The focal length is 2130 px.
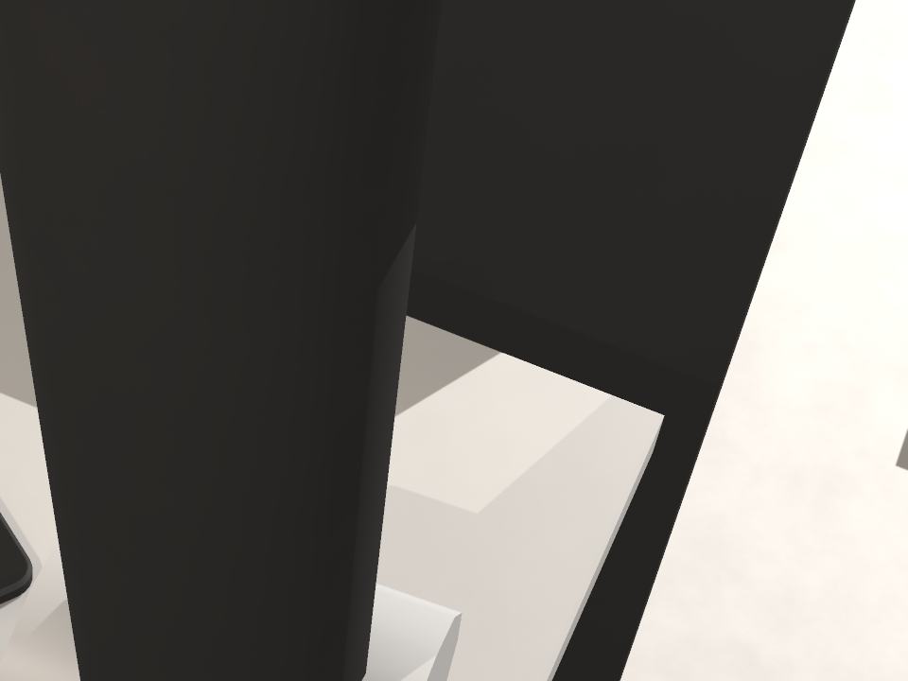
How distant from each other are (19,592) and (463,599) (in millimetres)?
174

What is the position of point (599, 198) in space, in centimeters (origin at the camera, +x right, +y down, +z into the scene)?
(7.5, -7.3, 109.4)

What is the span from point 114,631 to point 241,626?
0.038 metres

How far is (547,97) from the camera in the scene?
106.1 centimetres

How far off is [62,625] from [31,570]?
23.1 centimetres

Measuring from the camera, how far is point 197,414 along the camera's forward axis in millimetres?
417

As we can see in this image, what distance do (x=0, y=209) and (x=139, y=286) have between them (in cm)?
59.2

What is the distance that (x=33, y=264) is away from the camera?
0.404 meters

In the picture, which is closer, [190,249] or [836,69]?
[190,249]

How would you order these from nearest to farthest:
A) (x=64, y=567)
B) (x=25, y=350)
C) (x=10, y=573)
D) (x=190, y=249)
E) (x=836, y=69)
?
(x=190, y=249) < (x=64, y=567) < (x=10, y=573) < (x=25, y=350) < (x=836, y=69)

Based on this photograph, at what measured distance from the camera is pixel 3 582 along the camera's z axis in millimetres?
816

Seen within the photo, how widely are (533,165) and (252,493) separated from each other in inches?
26.21

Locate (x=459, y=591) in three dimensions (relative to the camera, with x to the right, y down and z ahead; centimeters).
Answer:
(0.2, 10.0, 85.0)

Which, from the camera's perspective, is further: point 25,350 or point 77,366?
point 25,350

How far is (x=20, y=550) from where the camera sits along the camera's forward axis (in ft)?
2.713

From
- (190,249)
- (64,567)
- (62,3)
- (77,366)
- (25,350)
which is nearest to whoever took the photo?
(62,3)

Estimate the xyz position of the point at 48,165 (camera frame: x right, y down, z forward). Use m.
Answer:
(-0.070, -0.030, 0.367)

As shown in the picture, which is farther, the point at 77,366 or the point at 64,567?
the point at 64,567

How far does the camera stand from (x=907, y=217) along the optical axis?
1.975 m

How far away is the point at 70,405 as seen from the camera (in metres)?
0.436

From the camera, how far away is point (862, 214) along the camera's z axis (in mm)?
1970

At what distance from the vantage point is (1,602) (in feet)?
2.682
